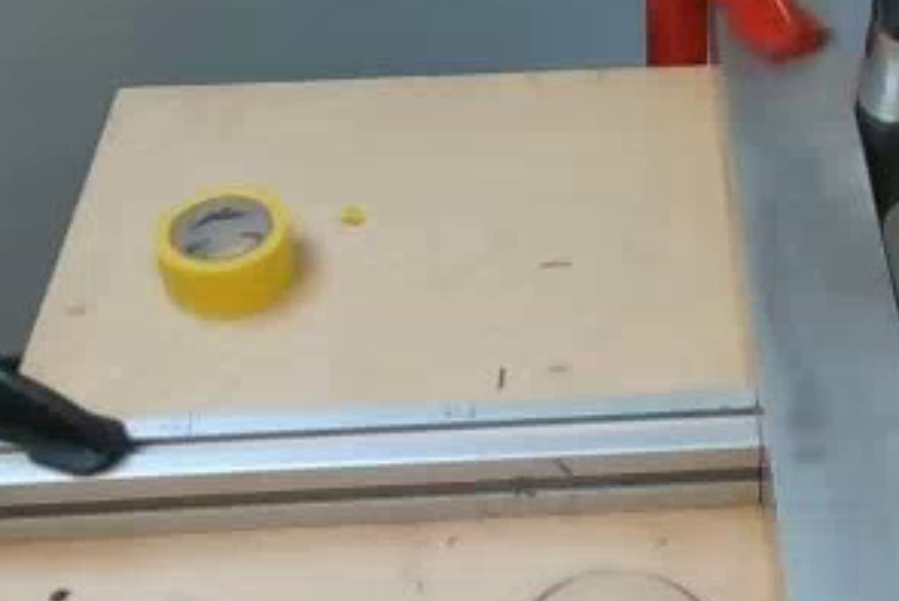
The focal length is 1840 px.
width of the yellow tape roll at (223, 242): 5.3 centimetres
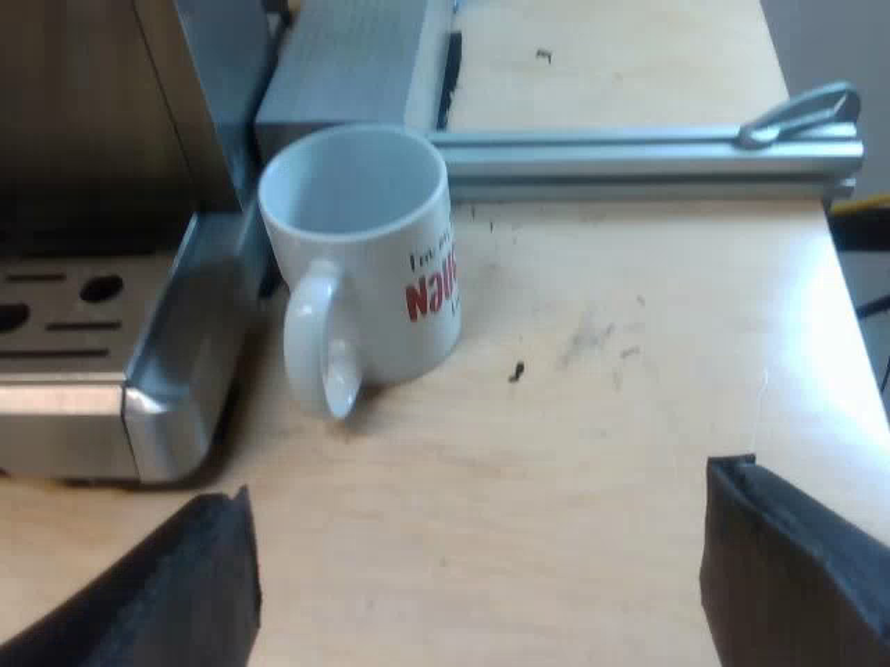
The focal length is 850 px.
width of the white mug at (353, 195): 7.5 centimetres
